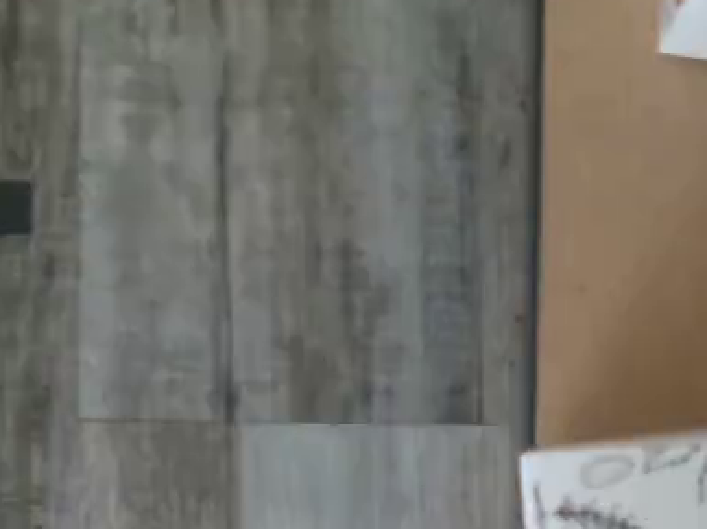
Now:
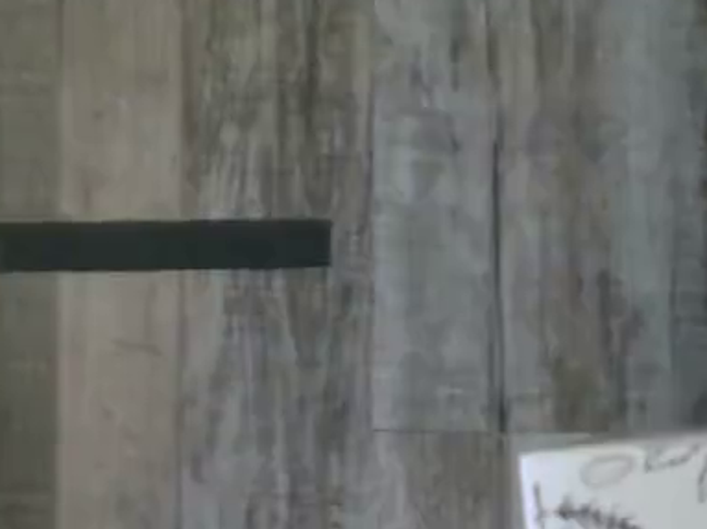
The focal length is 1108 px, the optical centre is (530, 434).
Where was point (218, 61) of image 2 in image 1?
out of view
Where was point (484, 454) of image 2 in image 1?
[210, 447]
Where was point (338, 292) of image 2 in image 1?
[40, 263]
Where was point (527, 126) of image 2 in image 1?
[256, 76]
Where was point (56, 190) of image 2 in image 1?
out of view
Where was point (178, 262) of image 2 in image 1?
out of view
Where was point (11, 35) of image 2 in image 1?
out of view
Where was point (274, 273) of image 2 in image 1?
out of view
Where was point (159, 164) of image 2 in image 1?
out of view
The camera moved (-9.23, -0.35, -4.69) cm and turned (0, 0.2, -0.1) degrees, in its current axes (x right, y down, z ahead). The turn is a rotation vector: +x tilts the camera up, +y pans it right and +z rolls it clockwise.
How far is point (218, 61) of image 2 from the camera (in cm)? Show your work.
Same point in image 1: out of view, so can't triangulate
Estimated depth ≈ 42.2 cm
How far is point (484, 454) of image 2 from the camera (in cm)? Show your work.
Same point in image 1: (210, 447)
Lens distortion: small
With the camera's turn undone = (210, 447) rotated by (0, -0.2, 0.1) degrees = (206, 446)
Parallax in x = 206 - 484 = -278 px
Pixels from centre = 206 - 530 = -324 px
Depth = (focal length * move right - pixels from centre * move ahead) / parallax = (1108 * (-9.23) - (-324) * (-4.69)) / (-278) = (-10226.84 - 1519.56) / (-278) = -11746.4 / (-278) = 42.3 cm
